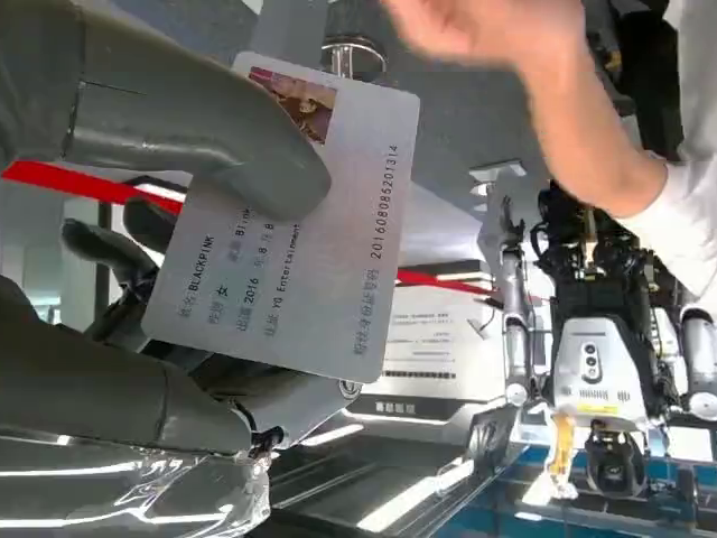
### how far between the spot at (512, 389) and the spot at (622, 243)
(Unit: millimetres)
Roughly 736 millimetres

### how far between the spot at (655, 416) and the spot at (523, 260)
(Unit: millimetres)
Roughly 771 millimetres

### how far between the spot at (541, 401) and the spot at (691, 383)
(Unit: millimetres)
Roughly 529 millimetres

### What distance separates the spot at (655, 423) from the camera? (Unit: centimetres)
Roughly 182 centimetres

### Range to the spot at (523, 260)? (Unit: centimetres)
Roughly 222 centimetres

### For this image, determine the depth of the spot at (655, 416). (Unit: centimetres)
Roughly 183 centimetres

